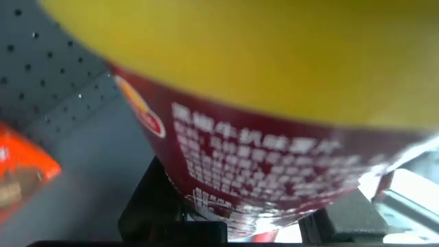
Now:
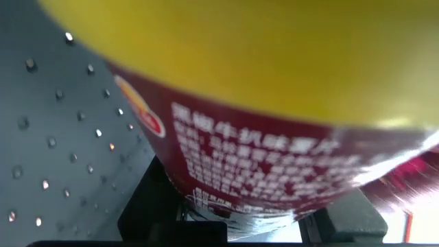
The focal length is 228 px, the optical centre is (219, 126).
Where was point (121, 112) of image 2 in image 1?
hidden
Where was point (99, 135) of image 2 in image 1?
hidden
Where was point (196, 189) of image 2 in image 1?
on the gripper
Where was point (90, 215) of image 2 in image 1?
[78, 101]
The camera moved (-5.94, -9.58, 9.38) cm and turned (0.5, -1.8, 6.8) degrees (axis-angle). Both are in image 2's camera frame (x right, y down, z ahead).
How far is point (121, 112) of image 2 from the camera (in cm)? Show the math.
In image 1: hidden, so can't triangulate
Estimated depth ~ 19.2 cm
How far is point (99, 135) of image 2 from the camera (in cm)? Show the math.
In image 1: hidden, so can't triangulate
Estimated depth ~ 18.3 cm
